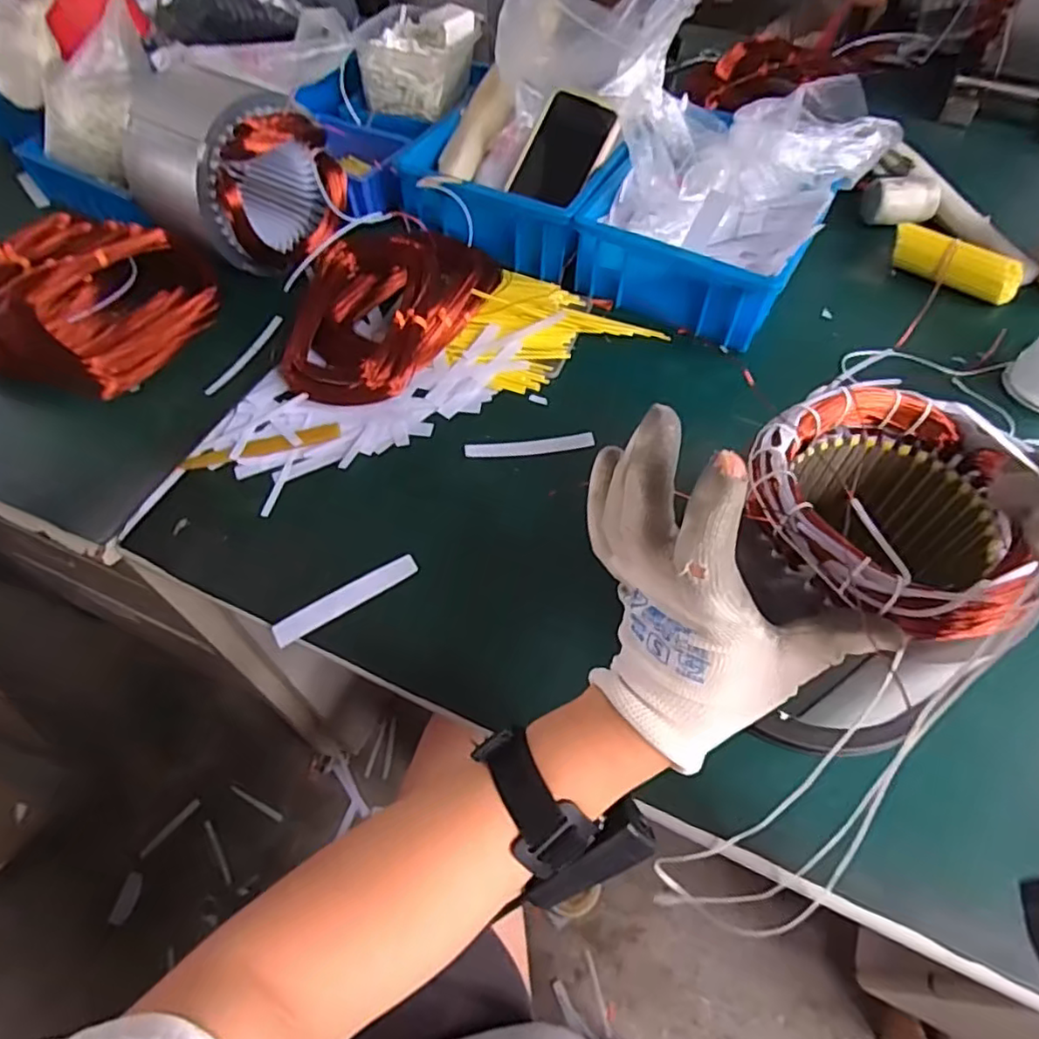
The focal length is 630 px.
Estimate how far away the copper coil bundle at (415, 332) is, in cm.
58.6
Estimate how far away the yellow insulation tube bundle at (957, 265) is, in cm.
65.0
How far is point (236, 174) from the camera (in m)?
0.52
